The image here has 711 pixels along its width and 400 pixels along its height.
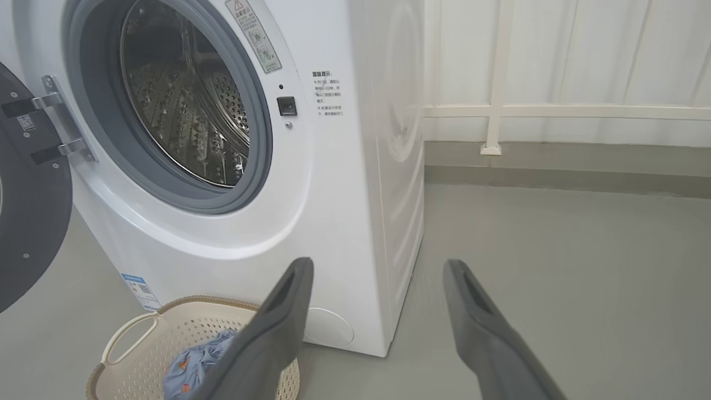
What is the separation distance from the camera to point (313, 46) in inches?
14.17

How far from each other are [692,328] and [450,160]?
0.820 meters

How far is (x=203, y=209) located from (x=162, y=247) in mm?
140

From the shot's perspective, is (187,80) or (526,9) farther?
(526,9)

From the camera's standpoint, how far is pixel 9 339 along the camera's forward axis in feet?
2.519

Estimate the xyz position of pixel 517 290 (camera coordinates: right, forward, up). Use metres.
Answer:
(0.361, 0.707, -0.201)

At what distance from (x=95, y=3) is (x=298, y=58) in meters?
0.297

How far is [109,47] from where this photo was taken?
1.758 feet

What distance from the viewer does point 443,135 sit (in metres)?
1.351

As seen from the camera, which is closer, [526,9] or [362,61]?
[362,61]

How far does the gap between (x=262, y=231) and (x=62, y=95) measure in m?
0.370

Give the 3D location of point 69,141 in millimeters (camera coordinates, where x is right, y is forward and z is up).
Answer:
(-464, 554, 94)

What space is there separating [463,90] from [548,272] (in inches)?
29.48

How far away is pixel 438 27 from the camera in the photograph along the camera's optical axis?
1182mm

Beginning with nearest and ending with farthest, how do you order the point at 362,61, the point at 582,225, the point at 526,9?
the point at 362,61 < the point at 582,225 < the point at 526,9

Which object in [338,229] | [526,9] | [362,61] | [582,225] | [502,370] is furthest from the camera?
[526,9]

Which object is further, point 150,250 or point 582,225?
point 582,225

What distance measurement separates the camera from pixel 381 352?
56.8 centimetres

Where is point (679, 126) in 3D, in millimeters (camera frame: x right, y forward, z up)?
(1089, 1073, 252)

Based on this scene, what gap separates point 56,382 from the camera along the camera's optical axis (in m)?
0.640

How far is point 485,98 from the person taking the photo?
121.5cm

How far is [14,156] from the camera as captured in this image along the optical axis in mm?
492

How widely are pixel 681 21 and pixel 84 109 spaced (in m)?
1.419
